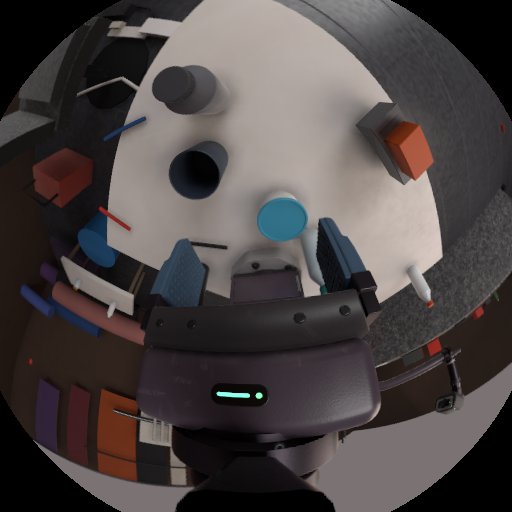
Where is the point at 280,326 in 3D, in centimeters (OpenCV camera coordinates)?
(0.9, 2.5, 5.9)

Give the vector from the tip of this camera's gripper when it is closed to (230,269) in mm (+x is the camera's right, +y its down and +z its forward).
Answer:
(-86, 53, 457)

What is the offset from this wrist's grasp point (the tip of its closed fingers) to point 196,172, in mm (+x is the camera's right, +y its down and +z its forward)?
(-131, -178, 210)

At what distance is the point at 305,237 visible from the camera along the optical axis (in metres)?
0.448

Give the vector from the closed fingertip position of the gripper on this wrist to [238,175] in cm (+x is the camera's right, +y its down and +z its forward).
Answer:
(-3.8, -17.3, 23.0)

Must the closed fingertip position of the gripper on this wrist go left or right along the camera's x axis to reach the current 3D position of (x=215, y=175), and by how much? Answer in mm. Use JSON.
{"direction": "left", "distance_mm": 89}

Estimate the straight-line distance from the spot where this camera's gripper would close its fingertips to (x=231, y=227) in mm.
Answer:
347

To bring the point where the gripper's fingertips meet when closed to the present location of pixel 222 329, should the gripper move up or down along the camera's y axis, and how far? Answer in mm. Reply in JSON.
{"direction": "down", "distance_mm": 35}

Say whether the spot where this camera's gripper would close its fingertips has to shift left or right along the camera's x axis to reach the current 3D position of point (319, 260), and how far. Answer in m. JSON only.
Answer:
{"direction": "right", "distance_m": 0.049}

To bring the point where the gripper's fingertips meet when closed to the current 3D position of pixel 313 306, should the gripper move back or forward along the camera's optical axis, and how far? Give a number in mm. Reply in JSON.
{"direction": "back", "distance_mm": 69}

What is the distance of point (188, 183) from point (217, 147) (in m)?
0.089

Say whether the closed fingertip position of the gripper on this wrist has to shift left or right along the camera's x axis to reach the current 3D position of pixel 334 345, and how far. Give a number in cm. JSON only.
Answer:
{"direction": "right", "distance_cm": 2.8}

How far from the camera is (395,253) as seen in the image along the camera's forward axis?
0.543 metres

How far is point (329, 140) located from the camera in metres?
0.295

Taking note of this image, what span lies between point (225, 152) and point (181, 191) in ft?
0.397

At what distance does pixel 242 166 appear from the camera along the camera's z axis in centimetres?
34.6

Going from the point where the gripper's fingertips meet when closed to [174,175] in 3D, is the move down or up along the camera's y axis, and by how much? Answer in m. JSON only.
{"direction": "up", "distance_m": 0.134}

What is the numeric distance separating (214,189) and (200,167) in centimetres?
12.1

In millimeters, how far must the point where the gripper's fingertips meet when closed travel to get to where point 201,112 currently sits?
207

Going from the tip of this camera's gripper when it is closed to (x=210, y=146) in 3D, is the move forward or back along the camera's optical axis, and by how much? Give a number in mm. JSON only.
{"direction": "forward", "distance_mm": 124}
